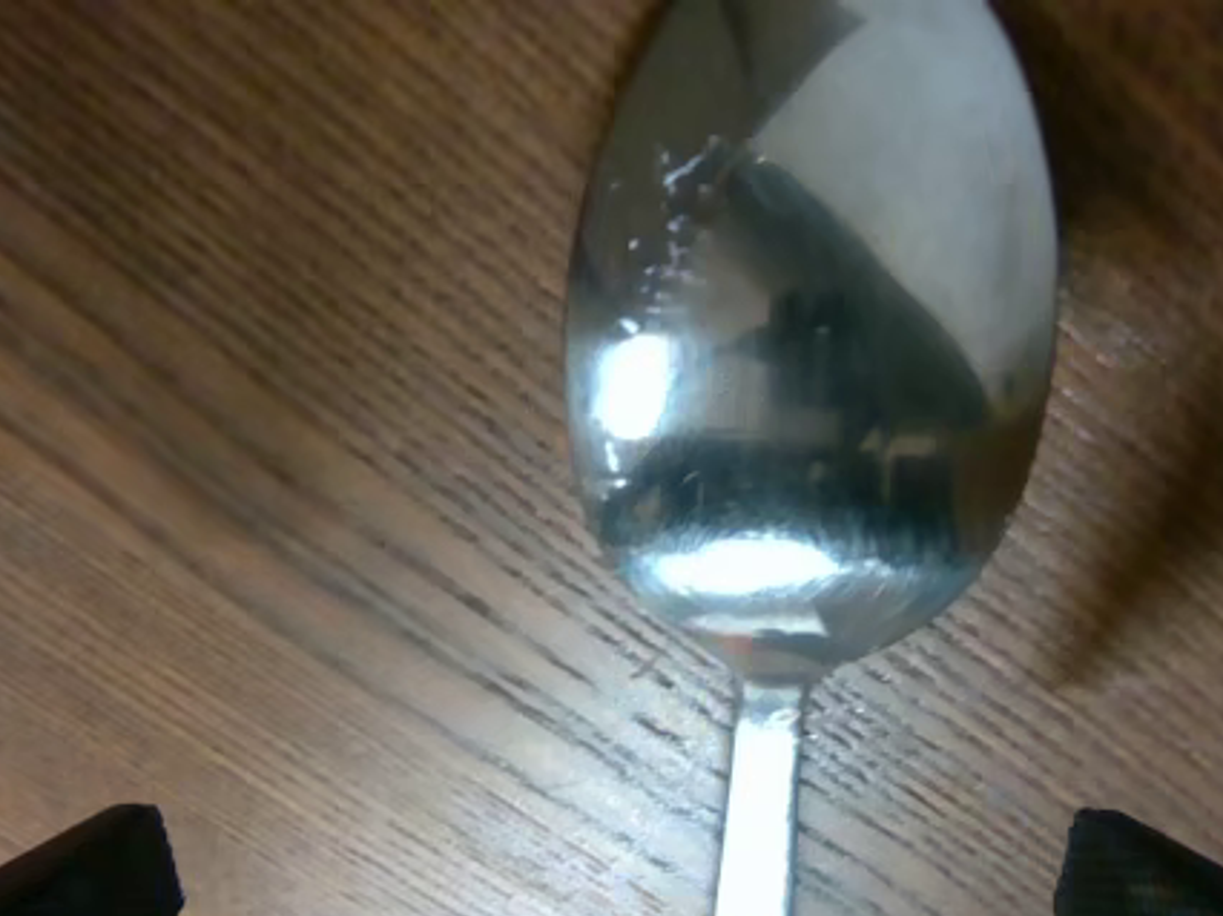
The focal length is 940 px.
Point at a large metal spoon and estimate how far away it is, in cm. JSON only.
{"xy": [816, 262], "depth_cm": 7.7}
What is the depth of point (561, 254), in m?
0.09
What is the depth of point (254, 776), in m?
0.13
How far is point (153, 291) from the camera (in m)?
0.10
